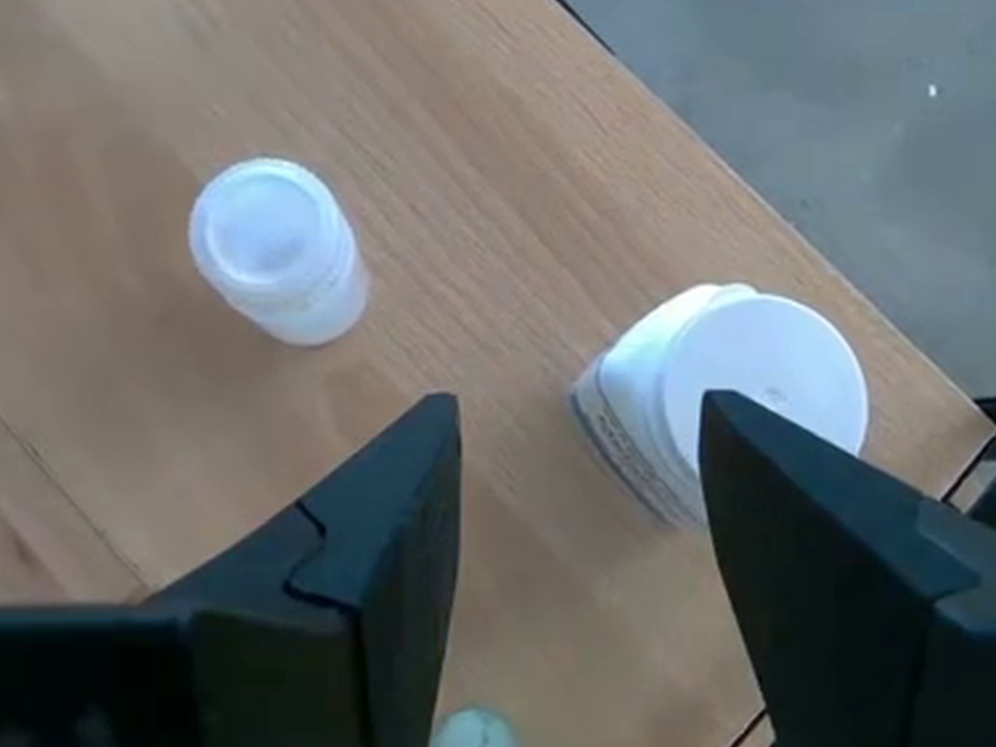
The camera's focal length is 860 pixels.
Question: Where would you grab the small white-capped bottle near 274,247, its right or left side, to pull it out toward the nearest side edge of the image?
A) right
B) left
Answer: B

Question: If the small white-capped bottle near 274,247 were slid sideways to the nearer side edge of the photo, which edge would it reach, left or right?
A) right
B) left
Answer: B

